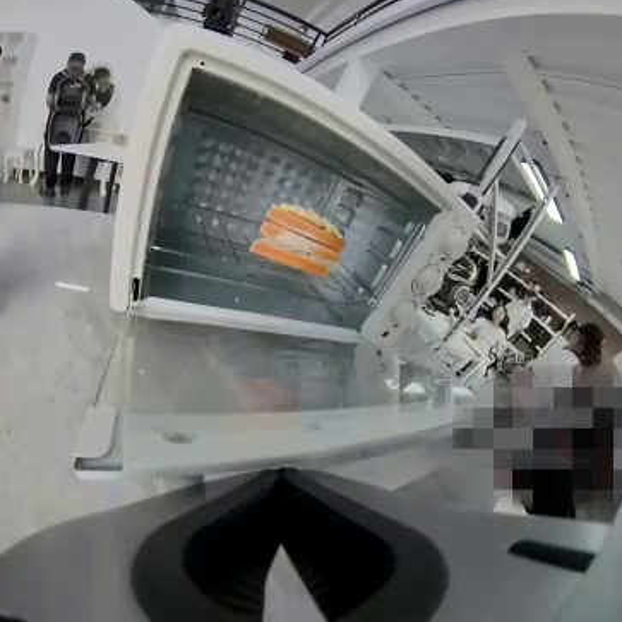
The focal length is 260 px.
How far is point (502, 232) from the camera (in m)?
1.101
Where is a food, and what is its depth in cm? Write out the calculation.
Location: (299, 239)
Endpoints: (289, 265), (311, 211)
Apparent size = sqrt((311 - 289)**2 + (265 - 211)**2) = 58 px
Actual size ~ 7.2 cm
Depth = focal length * actual size / apparent size = 260 * 7.2 / 58 = 32.3 cm
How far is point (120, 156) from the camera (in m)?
1.064
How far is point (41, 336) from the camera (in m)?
0.195
